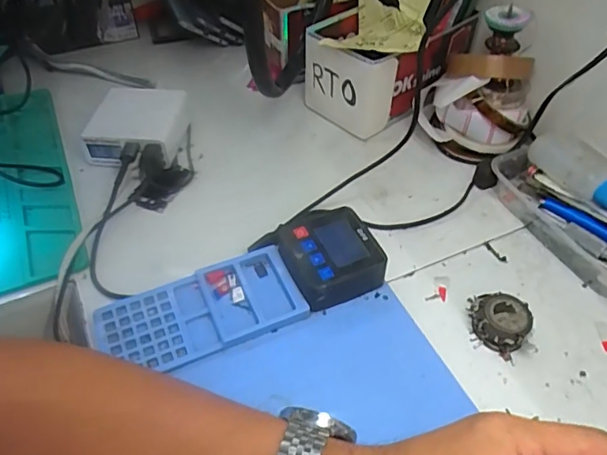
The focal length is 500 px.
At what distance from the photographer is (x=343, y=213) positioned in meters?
0.425

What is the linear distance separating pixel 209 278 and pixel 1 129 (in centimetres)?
34.7

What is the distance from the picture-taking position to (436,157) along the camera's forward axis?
1.742 ft

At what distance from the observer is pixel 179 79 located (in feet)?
2.187

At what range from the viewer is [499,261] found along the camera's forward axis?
1.451 ft

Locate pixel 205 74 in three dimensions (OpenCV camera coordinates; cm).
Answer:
(-13.4, -21.0, 69.2)

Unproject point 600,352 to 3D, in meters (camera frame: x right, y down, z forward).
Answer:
(0.225, 0.095, 0.383)

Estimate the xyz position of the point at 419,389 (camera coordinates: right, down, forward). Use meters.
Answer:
(0.082, 0.114, 0.355)

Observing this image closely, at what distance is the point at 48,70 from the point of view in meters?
0.667

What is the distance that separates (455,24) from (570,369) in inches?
14.38

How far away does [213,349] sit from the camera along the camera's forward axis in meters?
0.366

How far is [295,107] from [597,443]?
0.442 meters

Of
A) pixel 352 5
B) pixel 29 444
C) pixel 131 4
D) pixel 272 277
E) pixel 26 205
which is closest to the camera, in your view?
pixel 29 444

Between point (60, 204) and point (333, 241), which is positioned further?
point (60, 204)

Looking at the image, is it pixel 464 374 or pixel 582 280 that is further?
pixel 582 280

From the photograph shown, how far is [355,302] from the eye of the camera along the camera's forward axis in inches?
15.73

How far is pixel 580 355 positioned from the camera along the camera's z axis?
14.93 inches

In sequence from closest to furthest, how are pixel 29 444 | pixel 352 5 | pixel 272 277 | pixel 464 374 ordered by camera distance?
pixel 29 444
pixel 464 374
pixel 272 277
pixel 352 5

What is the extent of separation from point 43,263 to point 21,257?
24 mm

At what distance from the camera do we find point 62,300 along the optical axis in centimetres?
42.5

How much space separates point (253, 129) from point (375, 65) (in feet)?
0.495

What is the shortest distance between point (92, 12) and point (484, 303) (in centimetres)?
63.0

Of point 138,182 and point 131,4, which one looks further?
point 131,4
